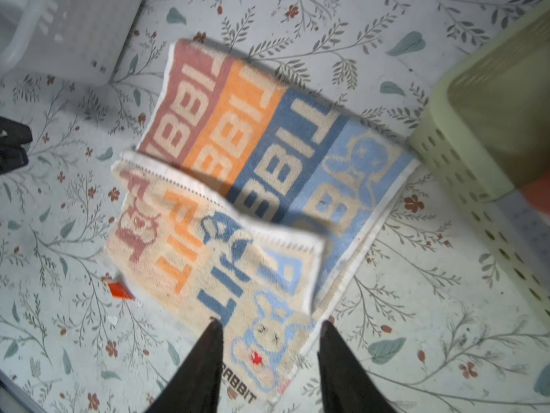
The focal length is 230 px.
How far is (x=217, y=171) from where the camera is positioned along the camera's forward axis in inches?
9.62

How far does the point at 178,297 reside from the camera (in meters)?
0.252

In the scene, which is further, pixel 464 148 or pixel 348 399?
pixel 464 148

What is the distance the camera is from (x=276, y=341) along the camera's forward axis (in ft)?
0.734

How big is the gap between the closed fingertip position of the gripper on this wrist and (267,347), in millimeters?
152

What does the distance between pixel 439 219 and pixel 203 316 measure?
0.239 m

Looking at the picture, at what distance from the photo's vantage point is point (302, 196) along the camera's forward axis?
222 millimetres

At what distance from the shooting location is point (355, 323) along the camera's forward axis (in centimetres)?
20.8

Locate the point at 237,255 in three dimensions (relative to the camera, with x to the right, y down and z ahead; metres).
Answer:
(-0.039, 0.047, 0.238)

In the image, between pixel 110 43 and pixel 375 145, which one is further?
pixel 110 43

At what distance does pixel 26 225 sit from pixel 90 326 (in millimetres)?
167

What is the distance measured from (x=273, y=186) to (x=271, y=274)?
0.081 m

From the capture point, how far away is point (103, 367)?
27.2cm

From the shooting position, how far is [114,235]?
270 mm

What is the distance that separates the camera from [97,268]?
0.281m

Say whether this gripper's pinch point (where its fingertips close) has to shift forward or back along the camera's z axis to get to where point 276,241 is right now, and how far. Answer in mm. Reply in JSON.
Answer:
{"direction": "forward", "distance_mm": 118}

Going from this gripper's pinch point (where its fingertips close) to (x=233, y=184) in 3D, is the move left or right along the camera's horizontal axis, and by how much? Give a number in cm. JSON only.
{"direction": "left", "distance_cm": 4.1}

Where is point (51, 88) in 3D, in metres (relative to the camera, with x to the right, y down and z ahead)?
(-0.314, -0.155, 0.317)

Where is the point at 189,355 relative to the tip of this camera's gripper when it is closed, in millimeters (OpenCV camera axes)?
(-25, -4, -21)

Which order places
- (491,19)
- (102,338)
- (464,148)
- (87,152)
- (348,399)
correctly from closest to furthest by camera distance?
(348,399)
(464,148)
(491,19)
(102,338)
(87,152)

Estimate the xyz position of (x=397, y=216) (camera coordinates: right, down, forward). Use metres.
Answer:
(0.108, 0.008, 0.205)

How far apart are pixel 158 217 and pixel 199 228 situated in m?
0.054

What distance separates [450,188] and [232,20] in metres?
0.268

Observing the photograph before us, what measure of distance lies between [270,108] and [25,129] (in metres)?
0.223

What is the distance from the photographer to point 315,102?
21.4 centimetres

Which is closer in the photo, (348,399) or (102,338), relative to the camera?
(348,399)

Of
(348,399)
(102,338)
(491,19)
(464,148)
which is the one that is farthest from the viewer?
(102,338)
